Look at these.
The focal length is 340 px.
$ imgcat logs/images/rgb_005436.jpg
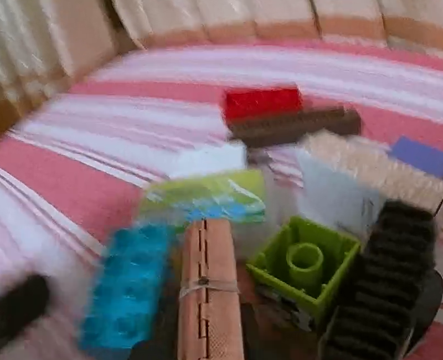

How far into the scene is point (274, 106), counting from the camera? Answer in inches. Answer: 10 inches.
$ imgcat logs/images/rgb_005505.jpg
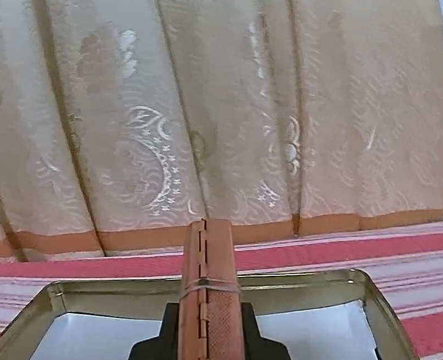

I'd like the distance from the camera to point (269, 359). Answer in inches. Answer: 3 inches.
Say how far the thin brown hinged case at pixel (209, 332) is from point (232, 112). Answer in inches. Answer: 14 inches.
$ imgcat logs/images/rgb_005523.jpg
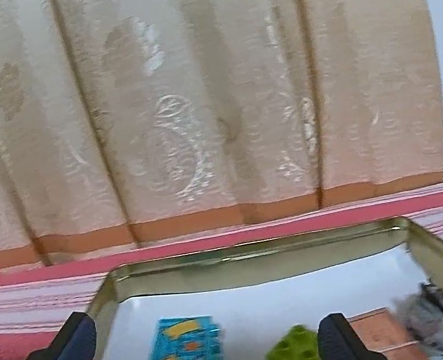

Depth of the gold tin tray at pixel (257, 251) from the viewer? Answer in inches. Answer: 12 inches.
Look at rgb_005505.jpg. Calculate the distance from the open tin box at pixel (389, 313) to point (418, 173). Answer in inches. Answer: 12 inches.
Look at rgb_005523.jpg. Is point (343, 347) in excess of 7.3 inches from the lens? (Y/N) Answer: N.
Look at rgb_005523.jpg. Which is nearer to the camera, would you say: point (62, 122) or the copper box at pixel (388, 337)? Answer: The copper box at pixel (388, 337).
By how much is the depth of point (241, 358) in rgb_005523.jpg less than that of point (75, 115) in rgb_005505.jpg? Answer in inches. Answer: 8 inches.
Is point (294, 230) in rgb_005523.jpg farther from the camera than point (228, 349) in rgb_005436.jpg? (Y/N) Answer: Y.
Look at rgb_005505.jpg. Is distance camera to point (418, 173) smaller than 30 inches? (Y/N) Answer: Y.
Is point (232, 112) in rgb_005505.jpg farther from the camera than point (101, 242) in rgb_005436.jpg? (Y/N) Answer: Y.
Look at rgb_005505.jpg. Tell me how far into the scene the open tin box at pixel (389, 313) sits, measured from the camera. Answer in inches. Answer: 8 inches.
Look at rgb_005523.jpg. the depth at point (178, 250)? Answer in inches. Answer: 17 inches.
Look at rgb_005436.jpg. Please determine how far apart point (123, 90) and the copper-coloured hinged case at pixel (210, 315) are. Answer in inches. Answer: 17 inches.
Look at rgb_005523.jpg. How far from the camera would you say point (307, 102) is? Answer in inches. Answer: 18 inches.
